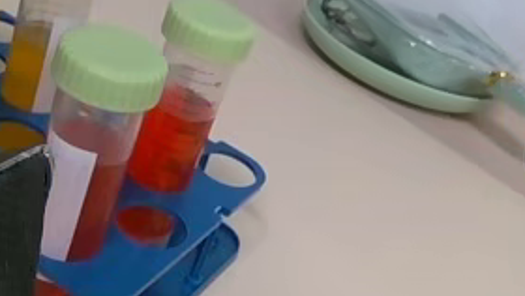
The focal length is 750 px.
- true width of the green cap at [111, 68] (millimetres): 32
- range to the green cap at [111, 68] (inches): 8.4
